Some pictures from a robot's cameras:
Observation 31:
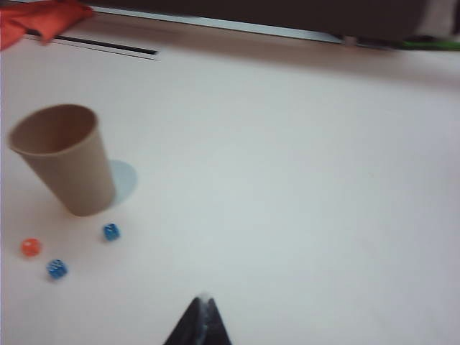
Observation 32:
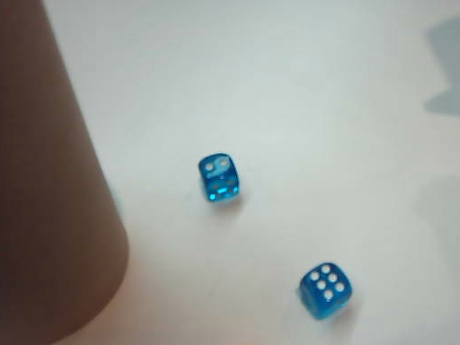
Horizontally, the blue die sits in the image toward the right.
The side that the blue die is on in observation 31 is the left.
